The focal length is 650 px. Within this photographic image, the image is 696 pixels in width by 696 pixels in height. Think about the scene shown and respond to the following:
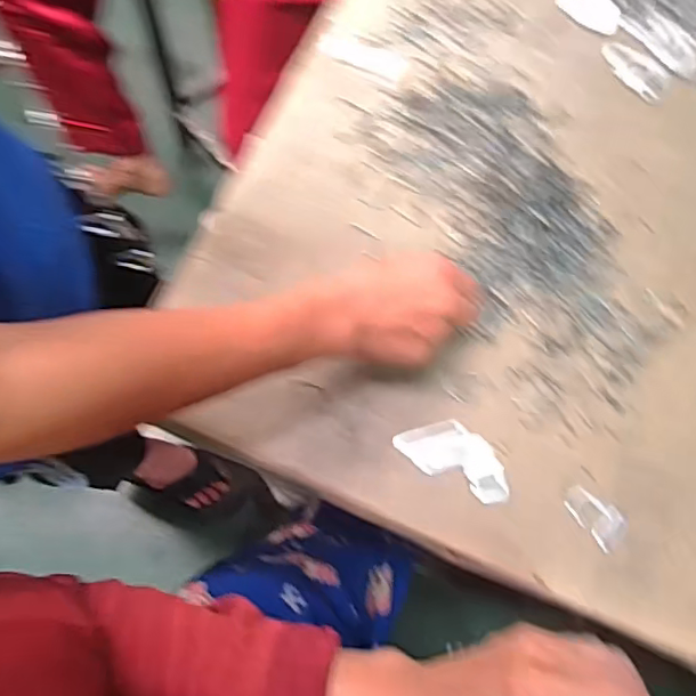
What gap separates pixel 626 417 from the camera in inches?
20.73

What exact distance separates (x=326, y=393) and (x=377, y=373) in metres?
0.04

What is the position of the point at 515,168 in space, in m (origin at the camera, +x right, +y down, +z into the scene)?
(0.146, -0.157, 0.572)

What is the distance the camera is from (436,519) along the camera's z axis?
50.5 centimetres

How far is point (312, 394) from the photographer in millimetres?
523

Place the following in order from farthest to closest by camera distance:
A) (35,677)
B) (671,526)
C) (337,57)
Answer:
1. (337,57)
2. (671,526)
3. (35,677)

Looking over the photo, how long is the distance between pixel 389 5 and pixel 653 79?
0.27 metres

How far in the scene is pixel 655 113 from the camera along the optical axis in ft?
2.04

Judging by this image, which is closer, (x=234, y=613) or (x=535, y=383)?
(x=234, y=613)

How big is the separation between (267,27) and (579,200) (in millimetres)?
518

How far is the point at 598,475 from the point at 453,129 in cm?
33.1

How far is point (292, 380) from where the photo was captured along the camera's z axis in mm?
523

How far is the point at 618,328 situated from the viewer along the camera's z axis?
55.1 centimetres

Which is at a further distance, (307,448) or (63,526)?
(63,526)

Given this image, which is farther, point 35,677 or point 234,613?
point 234,613

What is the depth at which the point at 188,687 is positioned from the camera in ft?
1.09

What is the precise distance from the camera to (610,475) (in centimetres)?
51.2

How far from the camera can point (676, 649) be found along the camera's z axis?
47.6 cm

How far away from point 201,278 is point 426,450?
0.763 feet

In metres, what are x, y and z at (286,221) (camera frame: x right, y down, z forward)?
(-0.053, -0.110, 0.571)

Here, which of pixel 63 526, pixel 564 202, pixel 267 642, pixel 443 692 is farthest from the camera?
pixel 63 526

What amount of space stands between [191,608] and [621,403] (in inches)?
14.39

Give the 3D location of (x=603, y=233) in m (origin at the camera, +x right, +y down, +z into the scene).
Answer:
(0.225, -0.101, 0.577)
